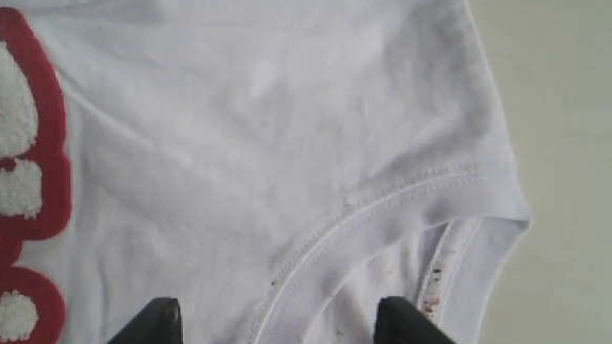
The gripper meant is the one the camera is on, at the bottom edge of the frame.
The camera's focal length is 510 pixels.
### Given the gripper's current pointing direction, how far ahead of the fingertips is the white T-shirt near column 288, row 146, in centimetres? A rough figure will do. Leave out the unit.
9

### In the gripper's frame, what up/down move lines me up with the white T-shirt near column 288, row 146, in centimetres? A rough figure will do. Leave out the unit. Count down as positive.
-2

